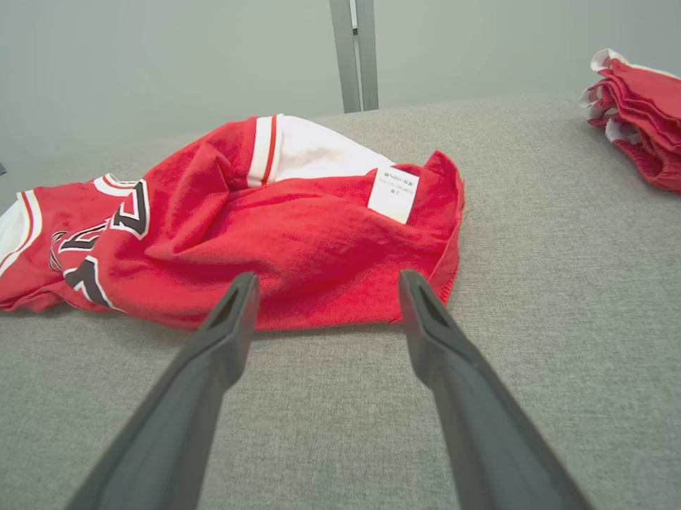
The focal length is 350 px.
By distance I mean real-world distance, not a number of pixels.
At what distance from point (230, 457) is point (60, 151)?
3.394 feet

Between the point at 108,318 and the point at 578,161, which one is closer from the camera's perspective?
the point at 108,318

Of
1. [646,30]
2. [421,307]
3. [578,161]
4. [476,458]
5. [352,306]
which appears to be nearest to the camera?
[476,458]

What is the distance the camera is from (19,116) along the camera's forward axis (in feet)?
2.589

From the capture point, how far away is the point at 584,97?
0.322 metres

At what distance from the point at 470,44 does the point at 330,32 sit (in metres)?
0.266

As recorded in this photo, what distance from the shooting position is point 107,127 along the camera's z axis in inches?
31.73

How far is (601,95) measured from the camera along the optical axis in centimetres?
30.3

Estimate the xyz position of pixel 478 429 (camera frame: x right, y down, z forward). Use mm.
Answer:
(26, 33, 67)

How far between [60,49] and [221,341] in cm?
95.7

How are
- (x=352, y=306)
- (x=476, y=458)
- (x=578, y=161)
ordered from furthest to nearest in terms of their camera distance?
(x=578, y=161), (x=352, y=306), (x=476, y=458)

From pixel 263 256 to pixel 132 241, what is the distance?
0.269 ft

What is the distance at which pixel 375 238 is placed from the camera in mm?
199

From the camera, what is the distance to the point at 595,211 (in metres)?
0.250

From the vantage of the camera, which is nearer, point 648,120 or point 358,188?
point 358,188

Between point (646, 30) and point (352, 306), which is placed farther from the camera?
point (646, 30)

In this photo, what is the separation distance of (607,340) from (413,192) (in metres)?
0.128

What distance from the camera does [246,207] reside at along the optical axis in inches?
8.22

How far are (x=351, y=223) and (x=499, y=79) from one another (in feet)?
2.232

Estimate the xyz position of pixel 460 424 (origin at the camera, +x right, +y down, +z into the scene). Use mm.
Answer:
(23, 33, 70)

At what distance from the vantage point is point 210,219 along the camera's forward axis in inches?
7.84

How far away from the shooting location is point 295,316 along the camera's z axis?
0.664ft

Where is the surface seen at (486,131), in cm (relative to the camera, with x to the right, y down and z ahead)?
(14.5, -12.2, 35.4)
